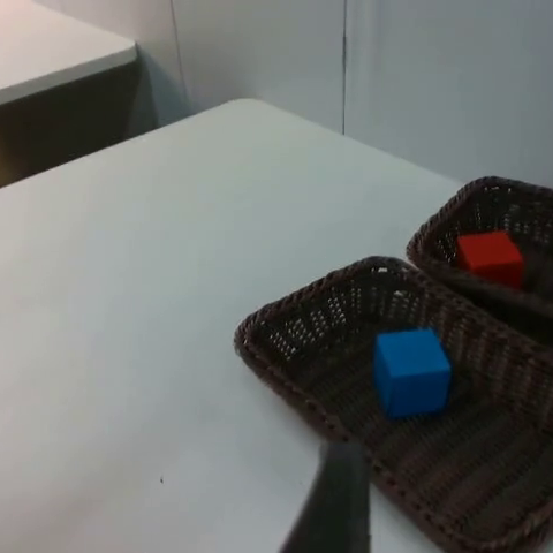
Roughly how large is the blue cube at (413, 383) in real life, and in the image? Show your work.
Real size ≈ 6.9 cm
Opposite edges: (407, 331), (417, 415)
Size in the image = √((417 - 407)² + (415 - 331)²) = 85 px
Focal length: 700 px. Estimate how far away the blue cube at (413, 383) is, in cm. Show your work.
Distance from the camera = focal length · real size / size in the image = 700 · 6.9 / 85 = 56.8 cm
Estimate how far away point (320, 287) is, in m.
0.637
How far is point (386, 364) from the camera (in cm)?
55.5
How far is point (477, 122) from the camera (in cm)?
84.5
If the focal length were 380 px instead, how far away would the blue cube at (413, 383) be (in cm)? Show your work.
Distance from the camera = focal length · real size / size in the image = 380 · 6.9 / 85 = 30.8 cm
